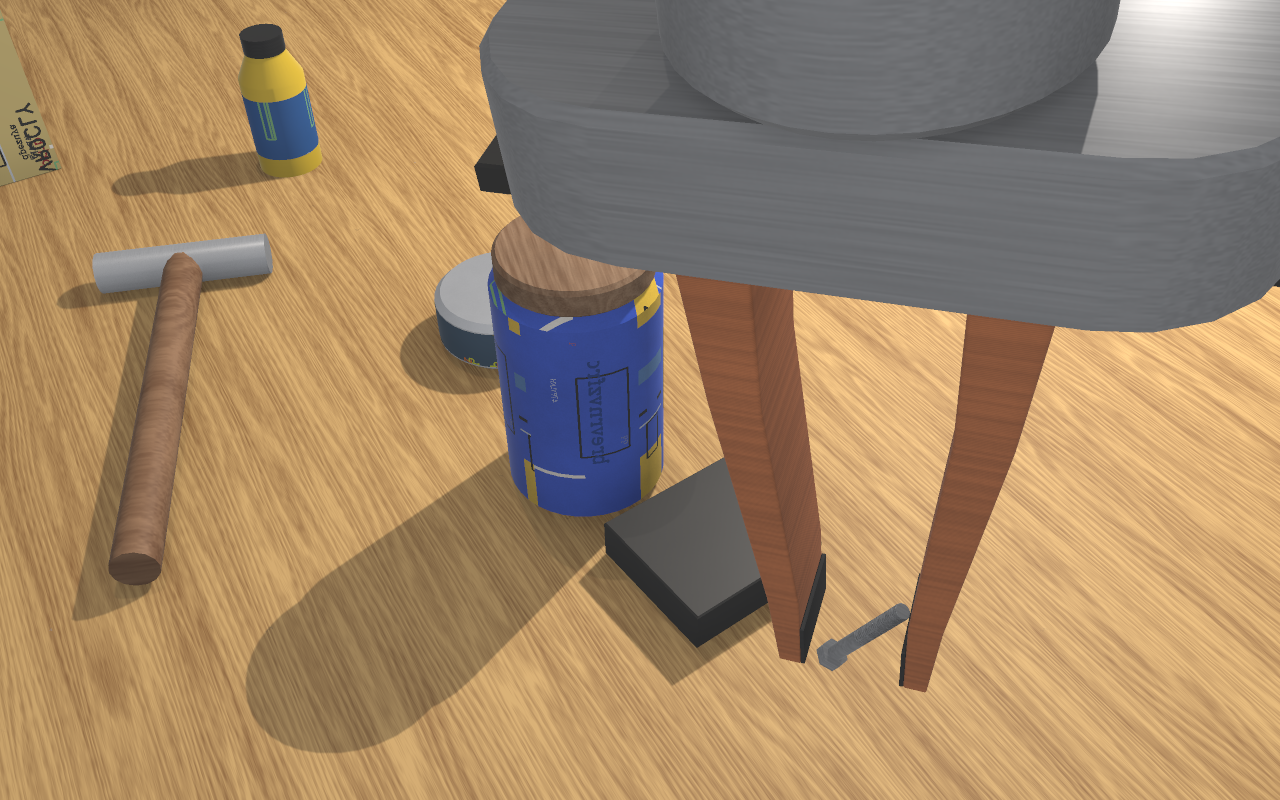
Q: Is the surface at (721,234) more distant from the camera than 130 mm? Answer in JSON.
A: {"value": true}
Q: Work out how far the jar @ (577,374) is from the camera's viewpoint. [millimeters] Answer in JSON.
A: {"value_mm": 560}
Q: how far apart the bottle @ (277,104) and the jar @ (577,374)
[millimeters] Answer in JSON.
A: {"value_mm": 432}
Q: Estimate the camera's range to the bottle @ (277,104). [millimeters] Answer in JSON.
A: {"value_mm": 860}
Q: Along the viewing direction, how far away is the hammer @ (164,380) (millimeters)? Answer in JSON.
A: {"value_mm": 685}
